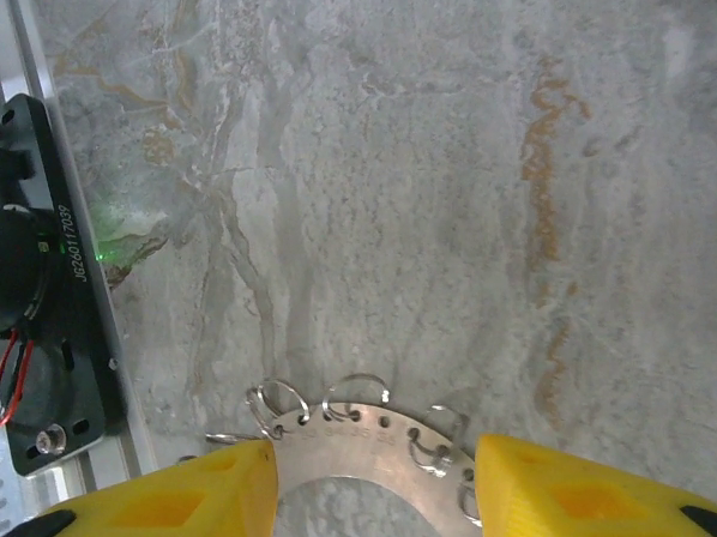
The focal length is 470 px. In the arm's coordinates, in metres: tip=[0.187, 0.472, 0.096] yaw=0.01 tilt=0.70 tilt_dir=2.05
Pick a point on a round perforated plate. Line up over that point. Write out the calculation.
Round perforated plate: at (367, 450)
Spot straight below the gripper: (453, 417)
Error right in the image ≈ -0.033 m
Error up in the image ≈ -0.013 m
Image right, in the arm's axes = (cos(yaw), sin(yaw)) = (cos(0.01), sin(0.01)) = (1.000, 0.010)
Image up, in the arm's axes = (-sin(yaw), cos(yaw)) = (-0.010, 1.000)
Move = error right * image right + error up * image up = -0.033 * (1.000, 0.010) + (-0.013) * (-0.010, 1.000) = (-0.033, -0.013) m
New position = tip + move = (0.187, 0.472) + (-0.033, -0.013) = (0.154, 0.459) m
Distance to move = sqrt((-0.033)^2 + (-0.013)^2) = 0.035 m
Lined up to begin with (within 0.02 m)? 0.035 >= 0.02, so no
